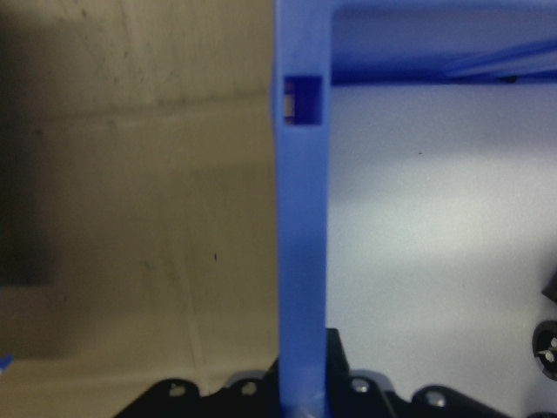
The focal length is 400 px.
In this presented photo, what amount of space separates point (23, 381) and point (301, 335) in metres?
0.396

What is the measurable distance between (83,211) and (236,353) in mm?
186

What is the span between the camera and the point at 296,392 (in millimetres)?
107

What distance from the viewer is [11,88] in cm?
31.6

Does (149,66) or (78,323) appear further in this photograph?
(78,323)

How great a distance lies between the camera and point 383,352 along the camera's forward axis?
0.850 ft

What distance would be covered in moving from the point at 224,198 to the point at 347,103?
0.514 ft

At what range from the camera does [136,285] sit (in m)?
0.358

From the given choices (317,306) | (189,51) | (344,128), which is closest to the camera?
(317,306)

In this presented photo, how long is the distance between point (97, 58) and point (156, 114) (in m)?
0.060

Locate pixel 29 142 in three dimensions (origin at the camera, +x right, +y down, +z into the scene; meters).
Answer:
(-0.205, -0.054, 0.326)

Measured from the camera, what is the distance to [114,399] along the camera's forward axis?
38.6 cm

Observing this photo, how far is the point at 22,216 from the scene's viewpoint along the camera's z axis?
341mm

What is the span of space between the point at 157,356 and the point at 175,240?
0.116 meters

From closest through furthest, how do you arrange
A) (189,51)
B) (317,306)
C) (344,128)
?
(317,306), (344,128), (189,51)

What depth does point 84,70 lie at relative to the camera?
31.3 centimetres

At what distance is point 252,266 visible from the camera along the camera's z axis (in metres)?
0.355

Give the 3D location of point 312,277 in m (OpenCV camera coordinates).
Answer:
(0.008, 0.017, 0.101)

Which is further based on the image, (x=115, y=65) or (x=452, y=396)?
(x=115, y=65)

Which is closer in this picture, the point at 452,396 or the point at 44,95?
the point at 452,396

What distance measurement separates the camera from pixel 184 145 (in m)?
0.329

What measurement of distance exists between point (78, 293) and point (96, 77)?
0.188m

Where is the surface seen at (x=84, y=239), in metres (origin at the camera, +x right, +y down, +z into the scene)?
(-0.170, 0.026, 0.347)
